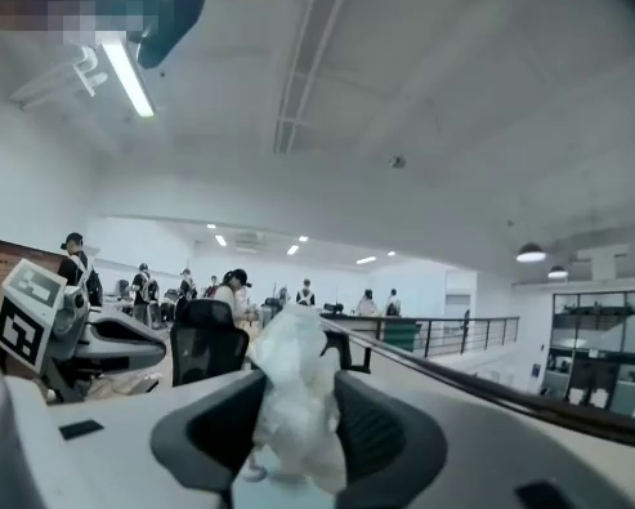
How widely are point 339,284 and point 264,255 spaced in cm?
212.4

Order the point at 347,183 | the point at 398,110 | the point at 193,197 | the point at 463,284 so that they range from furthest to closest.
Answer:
the point at 463,284 > the point at 347,183 > the point at 193,197 > the point at 398,110

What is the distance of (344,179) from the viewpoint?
3.068 meters

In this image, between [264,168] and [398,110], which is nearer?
[398,110]

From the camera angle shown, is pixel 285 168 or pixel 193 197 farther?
pixel 285 168

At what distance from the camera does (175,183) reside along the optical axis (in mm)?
2343

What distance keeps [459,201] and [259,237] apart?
4.770 metres

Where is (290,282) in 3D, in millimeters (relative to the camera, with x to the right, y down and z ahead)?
(-700, 736, 4958)

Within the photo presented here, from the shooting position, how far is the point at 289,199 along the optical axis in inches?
109.50

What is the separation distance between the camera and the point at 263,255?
4.895 meters

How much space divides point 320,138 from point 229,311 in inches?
107.37

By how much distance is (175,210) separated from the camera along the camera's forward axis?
2303 millimetres

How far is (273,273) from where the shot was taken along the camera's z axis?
4.883 m

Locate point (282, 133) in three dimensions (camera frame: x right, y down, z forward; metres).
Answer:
(-0.458, -1.696, 2.472)

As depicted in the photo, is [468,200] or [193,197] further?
[468,200]

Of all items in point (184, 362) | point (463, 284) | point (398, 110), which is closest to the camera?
point (184, 362)

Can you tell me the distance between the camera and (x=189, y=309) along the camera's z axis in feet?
3.345

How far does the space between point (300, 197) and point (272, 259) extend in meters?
2.494

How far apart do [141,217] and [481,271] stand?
259.21 inches

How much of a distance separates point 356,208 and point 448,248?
2.162 metres

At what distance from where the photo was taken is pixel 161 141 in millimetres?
2244

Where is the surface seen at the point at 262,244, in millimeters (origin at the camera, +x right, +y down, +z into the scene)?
(-1426, -277, 4888)

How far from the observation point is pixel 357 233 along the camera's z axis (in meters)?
3.025
